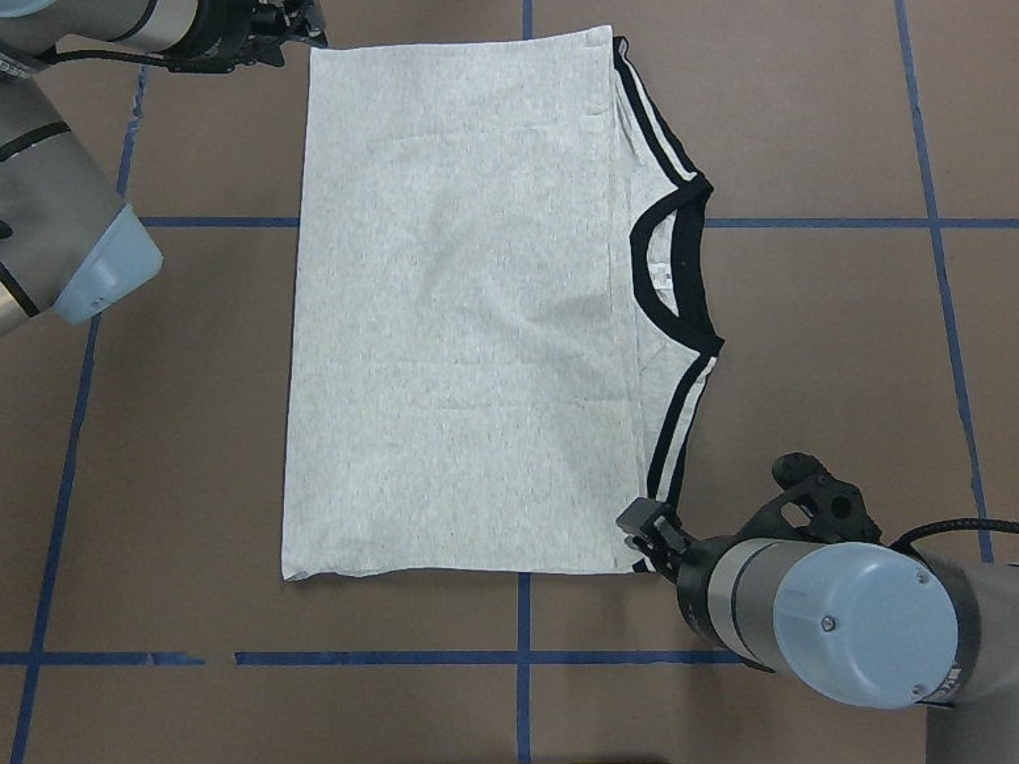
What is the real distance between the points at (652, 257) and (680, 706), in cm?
40.0
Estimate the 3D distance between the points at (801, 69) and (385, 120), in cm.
43.7
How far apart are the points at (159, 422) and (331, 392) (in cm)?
15.5
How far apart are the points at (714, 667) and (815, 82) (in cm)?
59.5
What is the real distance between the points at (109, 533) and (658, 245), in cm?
55.5
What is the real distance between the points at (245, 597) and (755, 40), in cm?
74.3
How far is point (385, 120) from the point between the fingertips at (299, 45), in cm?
13.9
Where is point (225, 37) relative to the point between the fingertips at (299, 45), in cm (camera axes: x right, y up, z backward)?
-1.2, -4.1, 14.7
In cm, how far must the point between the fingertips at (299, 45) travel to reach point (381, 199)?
16.3
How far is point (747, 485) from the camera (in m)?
0.816
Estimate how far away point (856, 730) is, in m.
0.739
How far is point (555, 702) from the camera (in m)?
0.743
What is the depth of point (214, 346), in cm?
85.3
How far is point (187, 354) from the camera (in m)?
0.851
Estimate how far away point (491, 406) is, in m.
0.826
